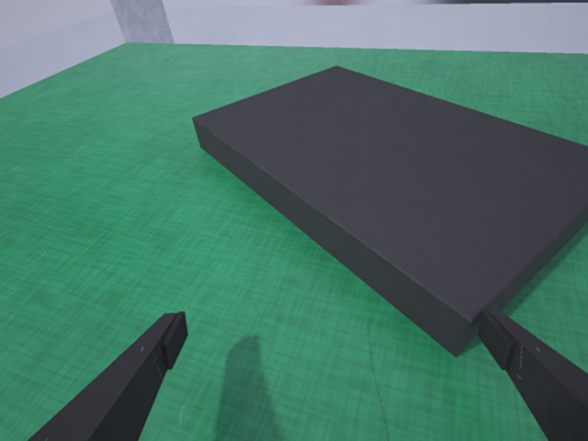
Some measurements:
(1) Report the depth value at the box @ (413,190). [cm]
Solution: 17.6 cm.
(2) Assess if pixel (419,334) is at a larger distance from the camera than pixel (242,296). Answer yes or no.
Solution: No.
(3) Range to pixel (455,179), in cm?
Solution: 18.0 cm.
(4) Need depth of pixel (469,205) from the camera. [cm]
Solution: 16.4 cm.
(5) Is the gap between the camera and pixel (356,56) smaller than 100 cm? Answer yes or no.
Solution: Yes.
(6) Between pixel (511,96) and pixel (186,358), which is further from where the shot was taken?
Solution: Pixel (511,96).
(7) Work out how far pixel (242,296) is from pixel (455,179). [cm]
Solution: 12.3 cm.
